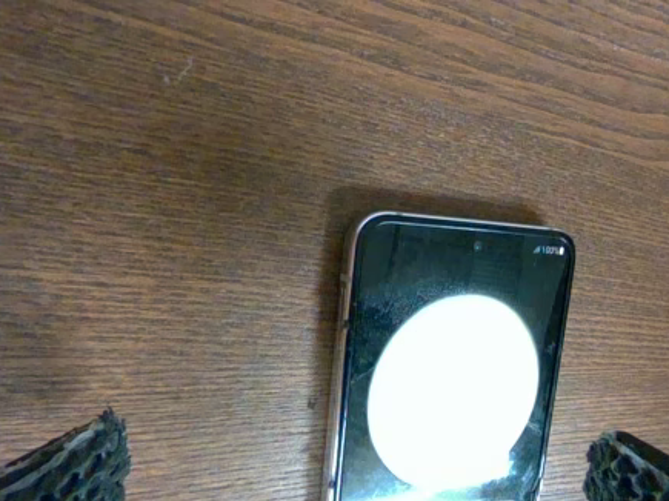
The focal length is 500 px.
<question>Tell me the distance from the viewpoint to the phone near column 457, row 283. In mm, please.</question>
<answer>131 mm.</answer>
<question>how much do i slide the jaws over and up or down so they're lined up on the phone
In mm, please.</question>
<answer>Right by 24 mm, then up by 13 mm.</answer>
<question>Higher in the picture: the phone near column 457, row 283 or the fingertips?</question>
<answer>The phone near column 457, row 283.</answer>
